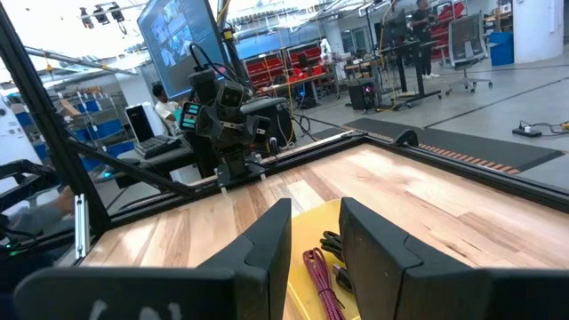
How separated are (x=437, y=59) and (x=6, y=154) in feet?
20.01

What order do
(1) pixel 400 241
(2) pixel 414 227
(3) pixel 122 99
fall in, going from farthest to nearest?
(3) pixel 122 99 > (2) pixel 414 227 > (1) pixel 400 241

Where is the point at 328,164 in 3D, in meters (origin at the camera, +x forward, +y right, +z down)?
(0.744, 0.106, 0.007)

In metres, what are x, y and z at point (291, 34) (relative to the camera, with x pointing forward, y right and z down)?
(5.065, 0.067, -2.242)

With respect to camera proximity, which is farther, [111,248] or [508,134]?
[508,134]

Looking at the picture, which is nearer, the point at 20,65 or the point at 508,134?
the point at 20,65

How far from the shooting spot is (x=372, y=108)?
4.92 m

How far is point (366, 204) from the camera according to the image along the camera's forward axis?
500 mm

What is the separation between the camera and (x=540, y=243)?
32.1 cm

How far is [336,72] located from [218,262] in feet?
18.28

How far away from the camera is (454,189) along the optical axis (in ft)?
1.54

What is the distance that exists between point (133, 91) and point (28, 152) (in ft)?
6.02

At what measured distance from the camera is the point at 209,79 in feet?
2.04

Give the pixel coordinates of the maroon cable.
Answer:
(316, 272)

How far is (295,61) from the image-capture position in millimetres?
5044

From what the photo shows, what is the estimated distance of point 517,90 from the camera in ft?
12.69

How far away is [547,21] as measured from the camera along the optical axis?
4.25 meters

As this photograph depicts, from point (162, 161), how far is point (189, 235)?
0.58m
